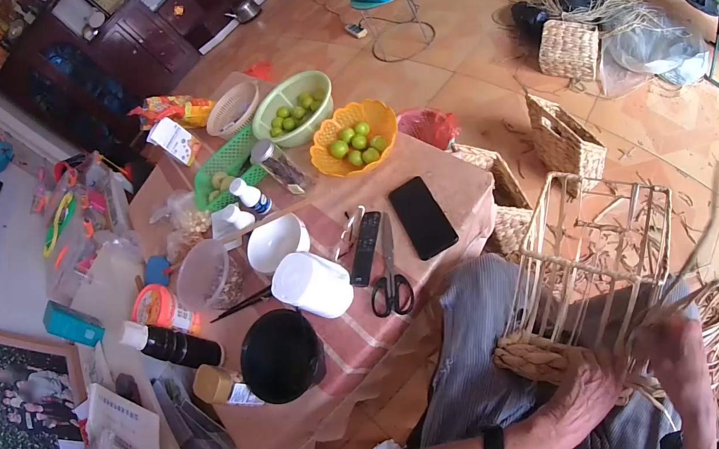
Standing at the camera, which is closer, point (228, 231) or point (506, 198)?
point (228, 231)

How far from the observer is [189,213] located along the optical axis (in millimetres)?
906

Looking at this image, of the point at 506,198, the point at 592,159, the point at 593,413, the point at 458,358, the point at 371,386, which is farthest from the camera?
the point at 506,198

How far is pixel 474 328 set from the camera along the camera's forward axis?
1.595 ft

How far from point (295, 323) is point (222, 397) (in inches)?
7.59

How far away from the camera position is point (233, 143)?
0.939 meters

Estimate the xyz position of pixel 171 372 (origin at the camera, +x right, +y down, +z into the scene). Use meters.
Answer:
(-0.513, 0.416, 0.823)

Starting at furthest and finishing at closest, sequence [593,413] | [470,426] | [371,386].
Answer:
1. [371,386]
2. [470,426]
3. [593,413]

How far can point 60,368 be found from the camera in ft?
2.394

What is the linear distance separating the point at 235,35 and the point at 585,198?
289.3 centimetres

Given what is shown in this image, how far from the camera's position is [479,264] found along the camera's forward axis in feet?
1.778

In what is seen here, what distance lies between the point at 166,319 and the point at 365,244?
0.468m

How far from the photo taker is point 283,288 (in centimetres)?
55.9

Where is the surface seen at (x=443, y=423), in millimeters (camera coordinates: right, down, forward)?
(123, 281, 434)

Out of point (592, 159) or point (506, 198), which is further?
point (506, 198)

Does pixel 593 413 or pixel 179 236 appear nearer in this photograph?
pixel 593 413

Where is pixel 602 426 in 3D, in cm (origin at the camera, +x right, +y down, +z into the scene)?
(34.1, 27.8, 34.4)

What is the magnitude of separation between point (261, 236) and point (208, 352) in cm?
28.1

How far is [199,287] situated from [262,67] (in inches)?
61.55

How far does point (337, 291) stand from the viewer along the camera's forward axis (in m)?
0.619

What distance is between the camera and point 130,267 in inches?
37.05

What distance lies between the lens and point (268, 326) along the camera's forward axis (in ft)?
2.015

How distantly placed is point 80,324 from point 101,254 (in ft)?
1.043
